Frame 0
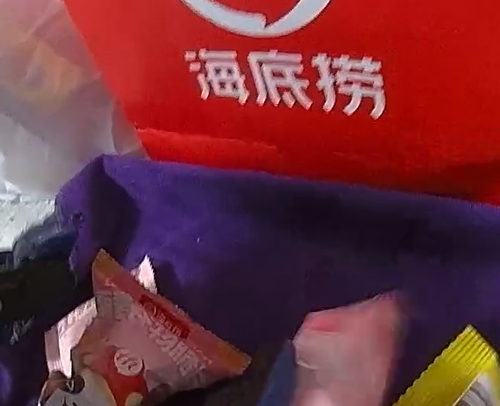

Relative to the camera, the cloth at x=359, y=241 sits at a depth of 22.1cm.
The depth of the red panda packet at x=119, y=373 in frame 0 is 16.9cm.
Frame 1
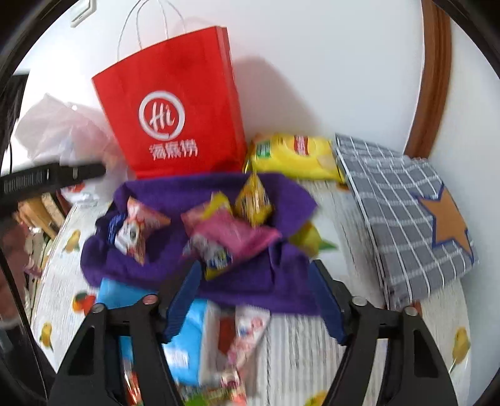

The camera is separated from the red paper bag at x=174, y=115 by 24.3cm.
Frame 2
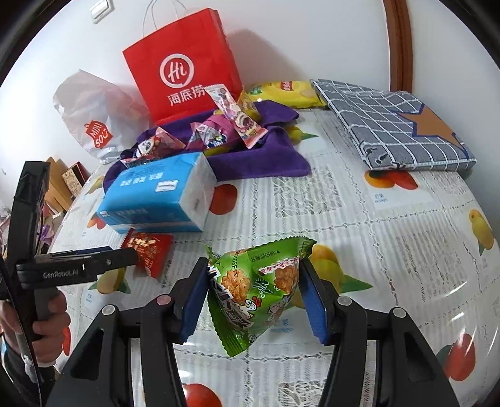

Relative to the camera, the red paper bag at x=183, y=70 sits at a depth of 32.9cm.
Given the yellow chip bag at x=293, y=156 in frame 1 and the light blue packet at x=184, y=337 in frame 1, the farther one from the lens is the yellow chip bag.
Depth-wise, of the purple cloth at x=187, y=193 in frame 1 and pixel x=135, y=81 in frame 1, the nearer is pixel x=135, y=81 in frame 1.
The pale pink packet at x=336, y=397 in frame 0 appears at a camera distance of 14.3cm.
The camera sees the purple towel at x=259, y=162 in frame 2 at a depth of 24.3cm.
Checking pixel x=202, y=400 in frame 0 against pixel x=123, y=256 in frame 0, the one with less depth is pixel x=202, y=400 in frame 0.
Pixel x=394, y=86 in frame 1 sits 27.8cm from the camera.
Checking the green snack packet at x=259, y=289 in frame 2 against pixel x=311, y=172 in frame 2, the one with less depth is the green snack packet at x=259, y=289 in frame 2.
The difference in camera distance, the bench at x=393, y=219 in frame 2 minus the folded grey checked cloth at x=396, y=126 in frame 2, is -8.2cm.
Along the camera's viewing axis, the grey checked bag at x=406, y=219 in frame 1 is 24.3cm out.
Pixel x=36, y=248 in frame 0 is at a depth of 16.6cm.
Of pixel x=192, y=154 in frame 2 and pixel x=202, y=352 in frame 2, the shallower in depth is pixel x=202, y=352 in frame 2.
